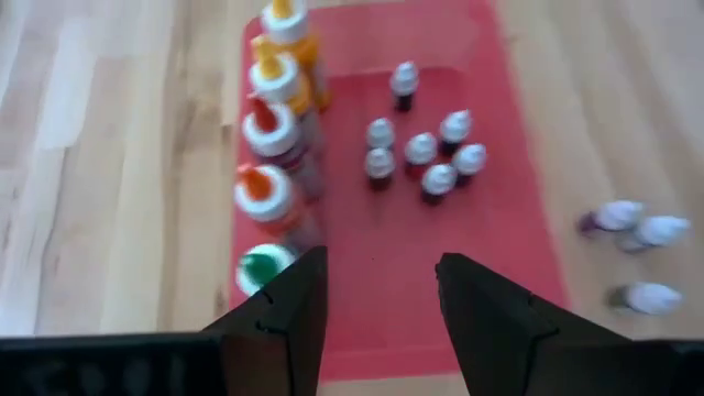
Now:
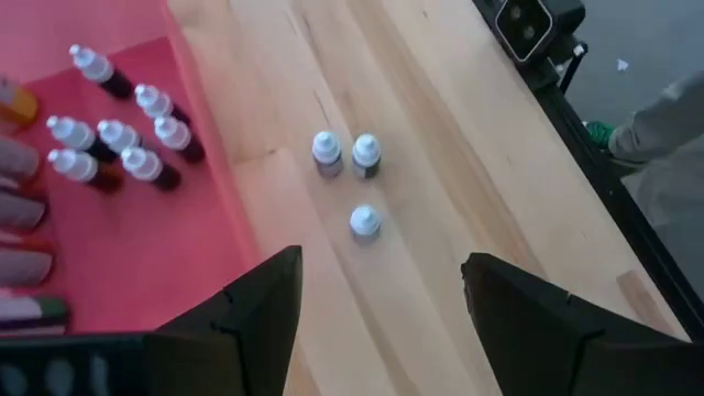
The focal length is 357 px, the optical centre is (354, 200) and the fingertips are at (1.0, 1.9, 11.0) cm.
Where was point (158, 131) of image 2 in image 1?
[467, 156]
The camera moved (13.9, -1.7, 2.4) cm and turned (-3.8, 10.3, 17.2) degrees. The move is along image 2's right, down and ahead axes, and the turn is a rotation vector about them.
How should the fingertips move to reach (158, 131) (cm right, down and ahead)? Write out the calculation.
Match in image 1: (467, 156)
Lens distortion: small
Without the rotation = (467, 156) rotated by (3.8, -10.3, -17.2) degrees = (381, 113)
Shift in x = 381 - 158 = 223 px
Pixels from centre = 381 - 354 = 27 px
Depth = (focal length * move right - pixels from centre * move ahead) / shift = (357 * 13.9 - 27 * 2.4) / 223 = (4962.3 - 64.8) / 223 = 4897.5 / 223 = 22.0 cm
Right of the camera = (x - centre x) * depth / focal length = (158 - 354) * 22.0 / 357 = -12.1 cm
Down from the camera = (y - centre y) * depth / focal length = (131 - 200) * 22.0 / 357 = -4.3 cm
Offset = (right, down, depth) - fingertips = (-12.1, -4.3, 22.0) - (1.0, 1.9, 11.0) = (-13.1, -6.2, 11.0) cm
Between the fingers? no
